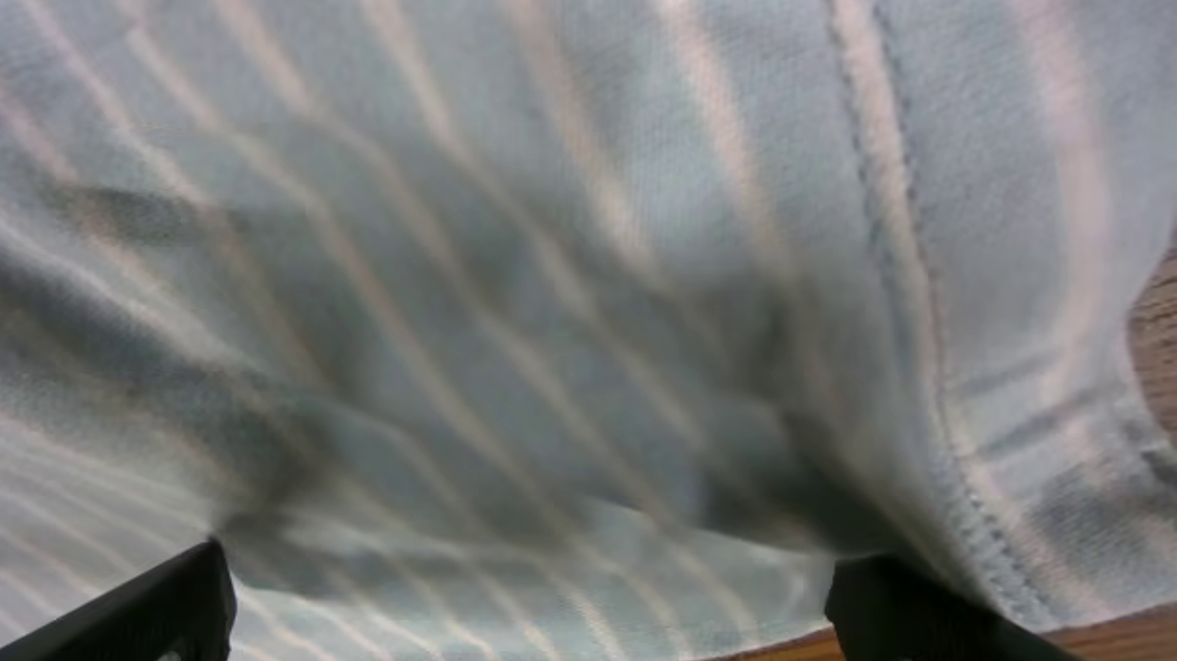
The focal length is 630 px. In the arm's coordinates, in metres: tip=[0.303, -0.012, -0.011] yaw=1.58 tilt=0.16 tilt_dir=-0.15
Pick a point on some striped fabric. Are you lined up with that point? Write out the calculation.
Striped fabric: at (574, 310)
Spot straight below the gripper: (547, 559)
Gap right in the image ≈ 0.003 m
Gap up in the image ≈ 0.045 m
Image right, in the arm's axes = (cos(yaw), sin(yaw)) = (cos(1.58), sin(1.58)) = (-0.009, 1.000)
Image up, in the arm's axes = (-sin(yaw), cos(yaw)) = (-1.000, -0.009)
Move = gap right · image right + gap up · image up = 0.003 · (-0.009, 1.000) + 0.045 · (-1.000, -0.009) = (-0.045, 0.003) m
Goal = tip + move = (0.303, -0.012) + (-0.045, 0.003) = (0.258, -0.009) m
Distance to move = √((-0.045)² + 0.003²) = 0.045 m
Lined up (within 0.02 m)? 0.045 ≥ 0.02, so no
